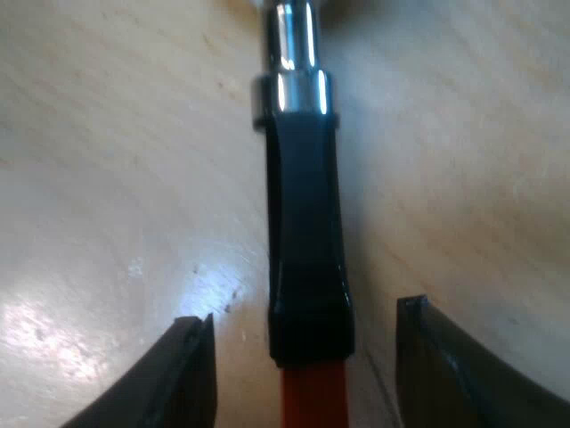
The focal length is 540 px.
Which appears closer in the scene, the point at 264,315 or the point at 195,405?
the point at 195,405

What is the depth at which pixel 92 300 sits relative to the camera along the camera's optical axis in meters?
0.181

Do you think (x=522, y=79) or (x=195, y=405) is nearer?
(x=195, y=405)

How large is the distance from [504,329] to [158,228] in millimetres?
123

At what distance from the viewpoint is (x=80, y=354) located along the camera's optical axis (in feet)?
0.589

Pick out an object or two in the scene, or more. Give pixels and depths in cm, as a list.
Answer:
- handle (305,232): 15.6 cm

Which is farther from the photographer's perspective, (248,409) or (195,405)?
(248,409)

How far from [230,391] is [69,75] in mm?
120

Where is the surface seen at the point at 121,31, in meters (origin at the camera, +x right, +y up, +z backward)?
(-0.059, 0.066, -0.189)

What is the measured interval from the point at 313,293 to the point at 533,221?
89mm

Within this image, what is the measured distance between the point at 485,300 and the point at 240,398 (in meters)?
0.090

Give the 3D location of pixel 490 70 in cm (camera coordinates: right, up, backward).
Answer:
(7.0, 5.5, -19.5)

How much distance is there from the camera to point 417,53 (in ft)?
0.637

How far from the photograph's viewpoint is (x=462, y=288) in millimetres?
189

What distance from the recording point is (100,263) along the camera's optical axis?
0.182m

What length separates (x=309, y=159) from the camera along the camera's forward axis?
6.06 inches

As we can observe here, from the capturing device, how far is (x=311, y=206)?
0.509ft

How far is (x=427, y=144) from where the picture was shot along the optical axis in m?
0.192
